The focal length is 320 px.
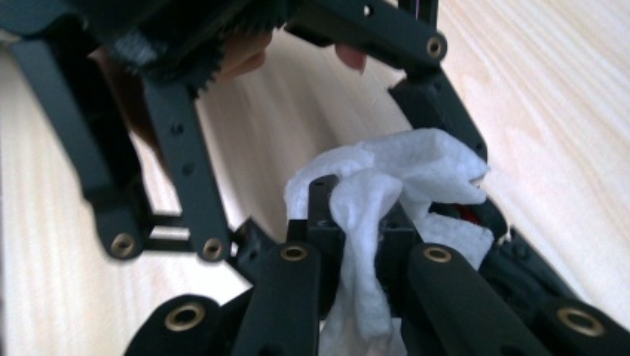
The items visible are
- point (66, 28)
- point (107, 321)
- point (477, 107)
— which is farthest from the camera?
point (477, 107)

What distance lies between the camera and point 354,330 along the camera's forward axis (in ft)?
0.251

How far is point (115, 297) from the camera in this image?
14.3 cm

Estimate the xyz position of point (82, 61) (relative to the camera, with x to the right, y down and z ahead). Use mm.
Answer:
(-54, -27, 75)

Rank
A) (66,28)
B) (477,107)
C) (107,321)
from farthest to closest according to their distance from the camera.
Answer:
(477,107)
(107,321)
(66,28)

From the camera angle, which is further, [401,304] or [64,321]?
[64,321]

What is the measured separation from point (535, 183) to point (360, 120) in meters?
0.085

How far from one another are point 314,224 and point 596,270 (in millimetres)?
128

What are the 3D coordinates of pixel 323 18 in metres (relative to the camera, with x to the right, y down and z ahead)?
(0.002, -0.043, 0.087)

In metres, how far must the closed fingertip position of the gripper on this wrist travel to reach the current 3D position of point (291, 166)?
0.052

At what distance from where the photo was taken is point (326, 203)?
80 millimetres

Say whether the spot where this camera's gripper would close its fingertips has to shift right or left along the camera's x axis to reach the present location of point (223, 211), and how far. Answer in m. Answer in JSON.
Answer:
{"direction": "left", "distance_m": 0.034}

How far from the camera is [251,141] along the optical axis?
0.549 feet

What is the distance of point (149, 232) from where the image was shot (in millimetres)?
87

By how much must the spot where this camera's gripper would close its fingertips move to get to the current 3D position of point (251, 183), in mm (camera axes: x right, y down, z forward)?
(-39, -4, 46)

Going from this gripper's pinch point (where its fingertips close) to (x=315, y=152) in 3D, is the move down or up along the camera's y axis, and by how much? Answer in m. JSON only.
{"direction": "up", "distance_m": 0.019}

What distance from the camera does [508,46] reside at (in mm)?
175

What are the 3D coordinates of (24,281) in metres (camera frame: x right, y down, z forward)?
(-0.135, 0.048, 0.149)

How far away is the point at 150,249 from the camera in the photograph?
8.6 centimetres

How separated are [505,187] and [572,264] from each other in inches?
1.54

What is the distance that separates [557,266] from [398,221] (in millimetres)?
99

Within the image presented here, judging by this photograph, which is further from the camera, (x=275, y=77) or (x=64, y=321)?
(x=275, y=77)

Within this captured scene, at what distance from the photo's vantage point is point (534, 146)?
152mm

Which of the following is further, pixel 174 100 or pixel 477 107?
pixel 477 107

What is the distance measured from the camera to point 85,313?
141 millimetres

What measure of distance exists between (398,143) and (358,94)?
9.1 cm
